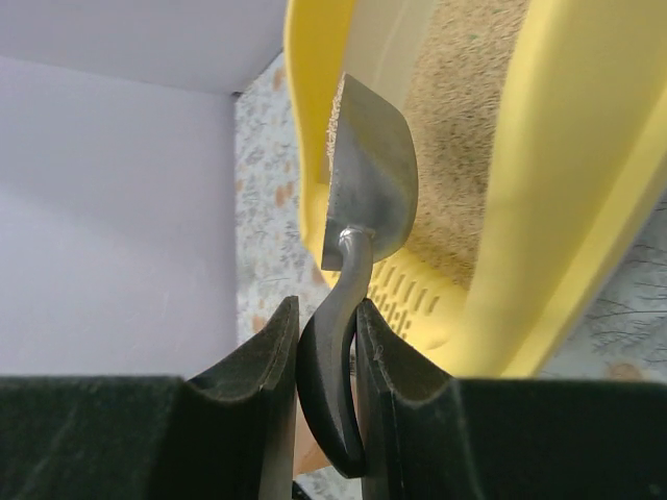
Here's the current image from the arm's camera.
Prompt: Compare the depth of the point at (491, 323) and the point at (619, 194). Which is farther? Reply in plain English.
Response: The point at (491, 323) is further.

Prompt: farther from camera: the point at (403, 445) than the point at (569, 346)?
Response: No.

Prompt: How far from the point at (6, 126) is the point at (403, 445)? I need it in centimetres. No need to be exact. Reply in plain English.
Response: Straight line: 95 centimeters.

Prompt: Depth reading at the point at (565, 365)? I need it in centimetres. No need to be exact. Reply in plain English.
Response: Roughly 28 centimeters.

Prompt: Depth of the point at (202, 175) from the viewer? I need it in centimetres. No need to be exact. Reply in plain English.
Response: About 92 centimeters.

